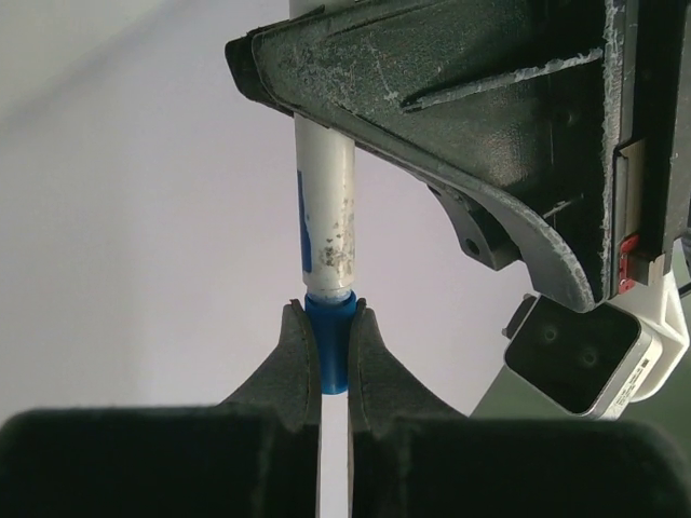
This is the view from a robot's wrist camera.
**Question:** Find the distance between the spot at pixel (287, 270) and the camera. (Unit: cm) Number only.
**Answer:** 84.0

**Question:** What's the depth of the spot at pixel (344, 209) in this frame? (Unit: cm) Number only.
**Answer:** 12.3

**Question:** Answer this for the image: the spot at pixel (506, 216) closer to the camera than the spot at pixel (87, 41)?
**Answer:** yes

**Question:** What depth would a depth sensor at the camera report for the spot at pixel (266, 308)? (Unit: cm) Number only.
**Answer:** 82.0

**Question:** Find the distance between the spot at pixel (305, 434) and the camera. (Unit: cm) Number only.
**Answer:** 4.1

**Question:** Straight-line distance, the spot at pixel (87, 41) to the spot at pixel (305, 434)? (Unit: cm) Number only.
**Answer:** 81.1

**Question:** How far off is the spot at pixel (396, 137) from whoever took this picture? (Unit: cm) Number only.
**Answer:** 11.4

